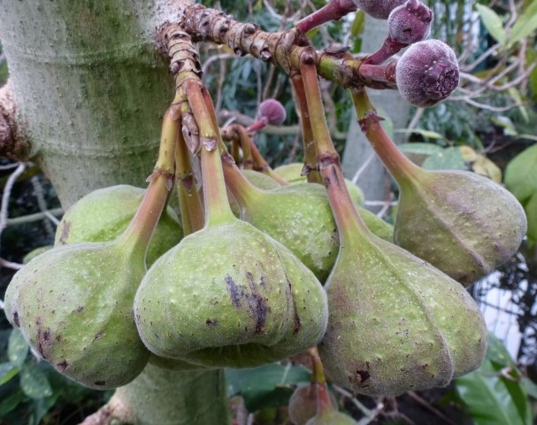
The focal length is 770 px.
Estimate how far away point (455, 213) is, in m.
0.282
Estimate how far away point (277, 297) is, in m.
0.238
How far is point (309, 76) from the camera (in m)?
0.271
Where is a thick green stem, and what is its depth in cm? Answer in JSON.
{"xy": [306, 131], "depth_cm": 29.9}
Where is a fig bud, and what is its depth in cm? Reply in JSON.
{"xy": [427, 73], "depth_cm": 23.3}
